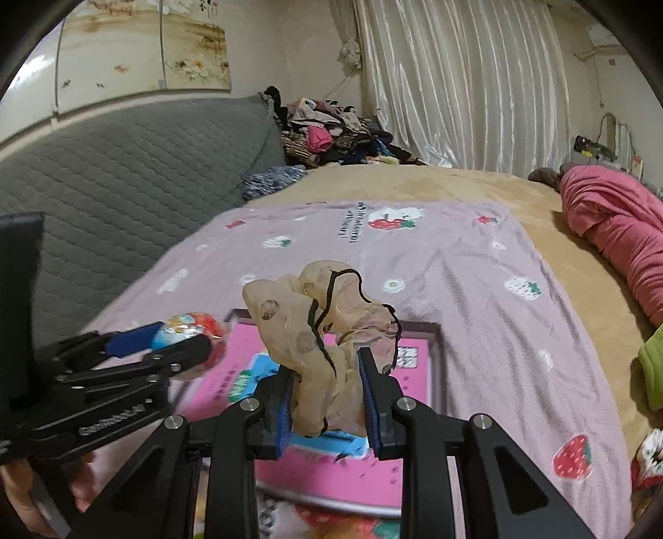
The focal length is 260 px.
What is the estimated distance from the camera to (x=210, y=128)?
0.891m

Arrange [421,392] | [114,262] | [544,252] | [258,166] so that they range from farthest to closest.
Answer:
[258,166] > [114,262] > [544,252] > [421,392]

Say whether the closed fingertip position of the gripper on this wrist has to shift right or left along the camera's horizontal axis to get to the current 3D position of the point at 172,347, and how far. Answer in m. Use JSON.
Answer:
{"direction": "left", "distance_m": 0.095}

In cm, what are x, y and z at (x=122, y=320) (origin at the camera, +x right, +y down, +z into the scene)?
(-45.2, 6.7, 41.8)

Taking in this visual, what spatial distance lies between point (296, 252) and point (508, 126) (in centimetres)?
252.4

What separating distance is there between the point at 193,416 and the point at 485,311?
42.8cm

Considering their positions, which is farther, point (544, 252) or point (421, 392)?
point (544, 252)

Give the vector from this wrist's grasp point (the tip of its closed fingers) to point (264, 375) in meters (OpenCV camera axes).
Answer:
(-0.085, 0.073, 0.179)

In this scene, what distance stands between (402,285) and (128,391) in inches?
15.11

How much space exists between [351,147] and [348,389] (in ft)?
5.728

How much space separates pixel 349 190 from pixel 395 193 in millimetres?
184

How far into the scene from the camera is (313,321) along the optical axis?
0.340 ft

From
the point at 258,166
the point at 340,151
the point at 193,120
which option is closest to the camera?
the point at 193,120

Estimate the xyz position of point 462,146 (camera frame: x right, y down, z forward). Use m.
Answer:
(1.209, -1.303, 1.813)

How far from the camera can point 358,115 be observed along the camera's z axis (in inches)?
78.96

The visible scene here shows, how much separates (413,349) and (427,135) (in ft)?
7.307

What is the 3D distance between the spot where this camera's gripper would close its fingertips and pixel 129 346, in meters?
0.155

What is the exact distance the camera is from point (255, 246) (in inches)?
23.12

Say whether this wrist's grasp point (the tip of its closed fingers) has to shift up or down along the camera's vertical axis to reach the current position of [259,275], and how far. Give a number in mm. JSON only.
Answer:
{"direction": "up", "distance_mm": 66}

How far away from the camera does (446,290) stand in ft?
1.212

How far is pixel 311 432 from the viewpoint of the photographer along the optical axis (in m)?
0.093

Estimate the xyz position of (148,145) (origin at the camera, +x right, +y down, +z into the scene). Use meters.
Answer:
(-0.634, -0.506, 0.614)

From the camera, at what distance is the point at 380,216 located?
0.643m

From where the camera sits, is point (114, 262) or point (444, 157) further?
point (444, 157)

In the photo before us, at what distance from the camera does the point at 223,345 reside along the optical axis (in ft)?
0.581

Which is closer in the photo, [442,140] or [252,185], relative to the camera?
[252,185]

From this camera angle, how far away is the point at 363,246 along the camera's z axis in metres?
0.523
